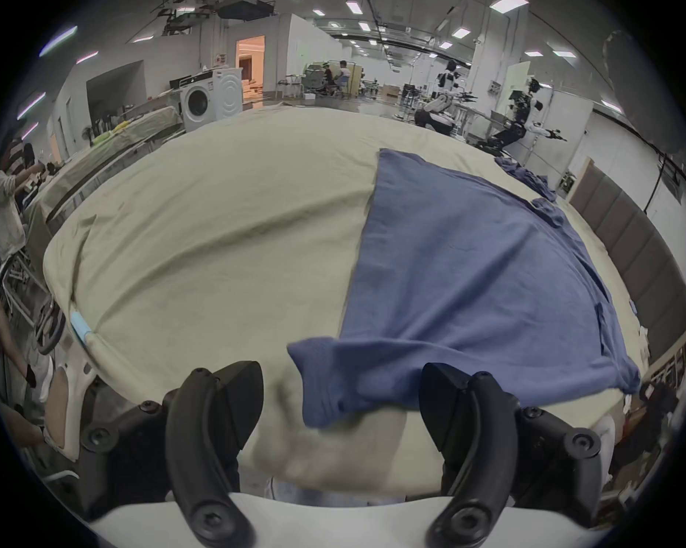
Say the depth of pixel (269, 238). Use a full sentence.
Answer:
The range from the camera to pixel (269, 238) is 17.7 cm.
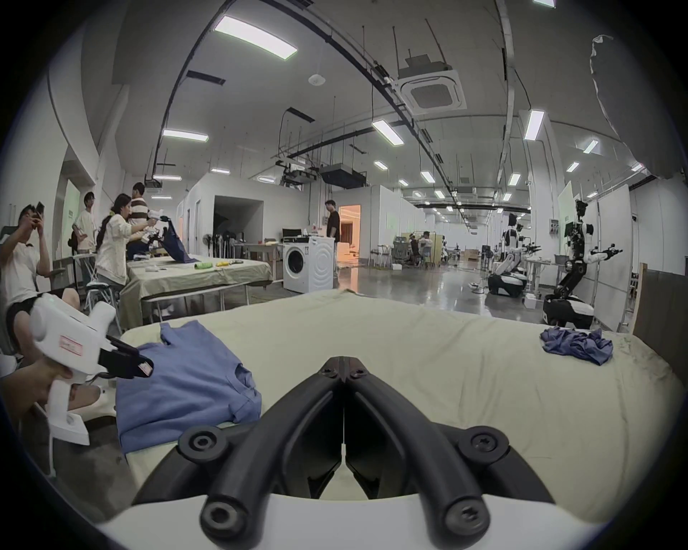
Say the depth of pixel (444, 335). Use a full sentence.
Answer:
The range from the camera to pixel (444, 335) is 62.2 cm.
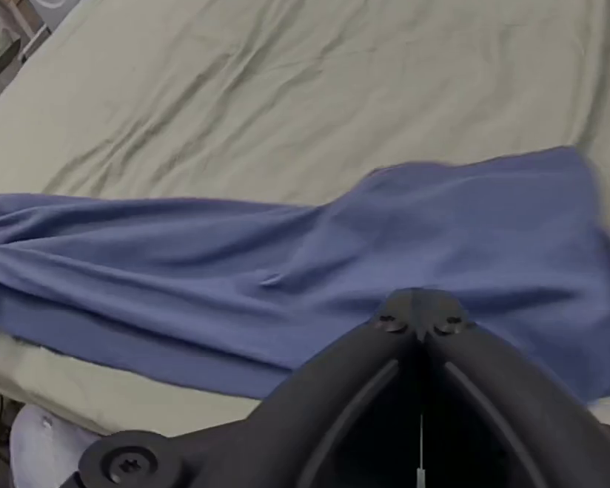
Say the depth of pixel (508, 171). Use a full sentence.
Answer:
The range from the camera to pixel (508, 171) is 26.0 cm.
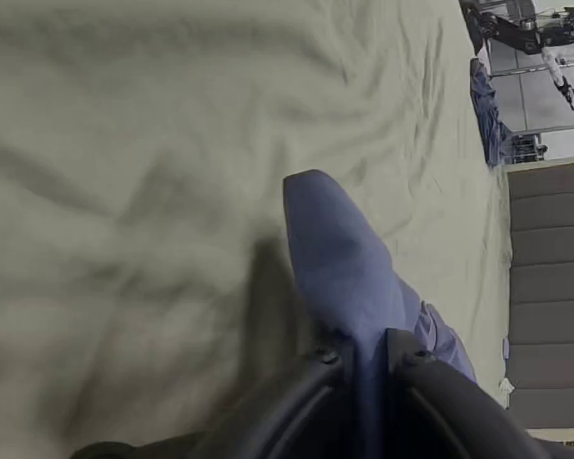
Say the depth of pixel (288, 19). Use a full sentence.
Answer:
The range from the camera to pixel (288, 19) is 18.9 cm.
